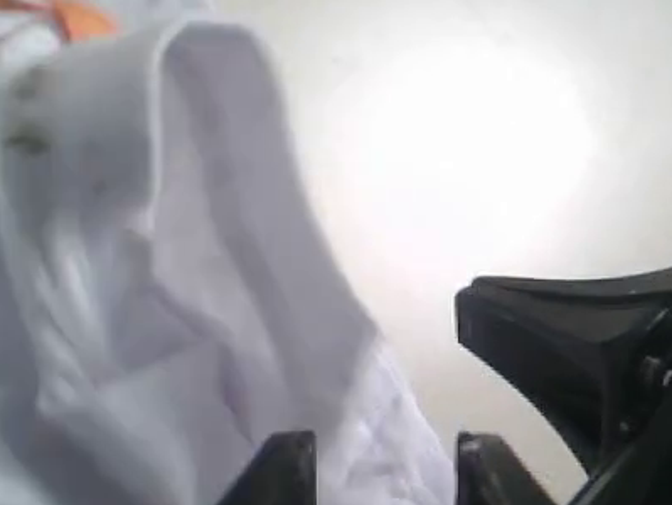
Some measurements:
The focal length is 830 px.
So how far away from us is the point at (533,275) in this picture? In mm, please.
400 millimeters.
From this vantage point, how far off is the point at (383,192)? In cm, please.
34.9 centimeters.
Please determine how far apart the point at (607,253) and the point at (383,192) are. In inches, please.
6.5 inches.
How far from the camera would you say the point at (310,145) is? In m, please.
0.330 meters.
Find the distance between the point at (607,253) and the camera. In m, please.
0.450 meters.
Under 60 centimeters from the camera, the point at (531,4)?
Yes.
